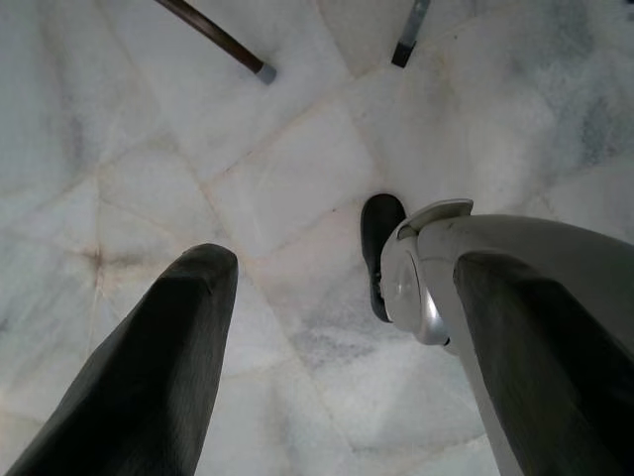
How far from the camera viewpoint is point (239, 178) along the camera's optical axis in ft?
2.050

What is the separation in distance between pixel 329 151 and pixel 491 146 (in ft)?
0.799

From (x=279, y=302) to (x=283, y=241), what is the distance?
0.327ft

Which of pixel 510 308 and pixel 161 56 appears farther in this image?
pixel 161 56

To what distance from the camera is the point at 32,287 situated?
674 millimetres

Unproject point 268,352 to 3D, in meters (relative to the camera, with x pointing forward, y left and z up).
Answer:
(0.649, 0.083, -0.192)

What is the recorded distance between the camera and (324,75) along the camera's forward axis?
598mm

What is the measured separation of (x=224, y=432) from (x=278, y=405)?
0.109 metres

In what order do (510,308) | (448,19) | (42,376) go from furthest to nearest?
(42,376)
(448,19)
(510,308)

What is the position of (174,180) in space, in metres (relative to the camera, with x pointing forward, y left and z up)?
(0.633, 0.231, 0.087)

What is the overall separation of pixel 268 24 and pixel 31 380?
2.375 ft

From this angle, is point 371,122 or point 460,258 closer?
point 460,258

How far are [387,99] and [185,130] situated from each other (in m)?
0.316

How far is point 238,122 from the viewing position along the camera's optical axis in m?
0.615

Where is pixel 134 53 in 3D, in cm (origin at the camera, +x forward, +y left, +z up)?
(61.5, 28.8, 28.3)

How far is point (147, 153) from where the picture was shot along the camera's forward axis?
24.87 inches

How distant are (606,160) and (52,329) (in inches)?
36.70

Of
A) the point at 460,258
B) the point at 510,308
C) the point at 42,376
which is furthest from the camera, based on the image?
the point at 42,376

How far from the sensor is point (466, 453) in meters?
0.638

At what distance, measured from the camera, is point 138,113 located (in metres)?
0.626

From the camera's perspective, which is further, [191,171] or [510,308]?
[191,171]

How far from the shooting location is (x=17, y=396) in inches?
27.60

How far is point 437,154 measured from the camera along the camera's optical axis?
599 millimetres
